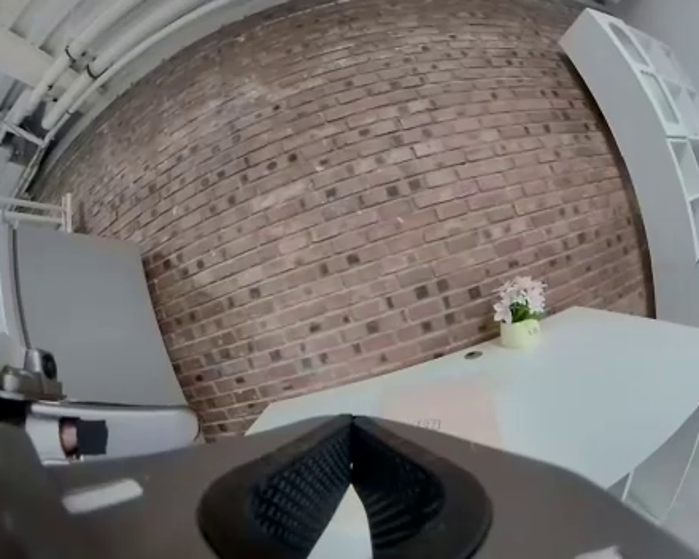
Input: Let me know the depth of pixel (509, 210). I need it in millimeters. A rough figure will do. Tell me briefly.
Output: Somewhere near 744 mm.
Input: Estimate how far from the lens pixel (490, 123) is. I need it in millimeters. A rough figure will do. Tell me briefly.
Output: I'd say 747 mm.
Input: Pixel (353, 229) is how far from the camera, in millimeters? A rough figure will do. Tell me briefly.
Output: It's roughly 784 mm from the lens.
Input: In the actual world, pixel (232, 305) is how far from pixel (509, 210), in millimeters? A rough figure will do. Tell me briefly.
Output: Just about 1047 mm.
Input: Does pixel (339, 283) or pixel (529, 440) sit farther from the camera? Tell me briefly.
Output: The farther one is pixel (339, 283).
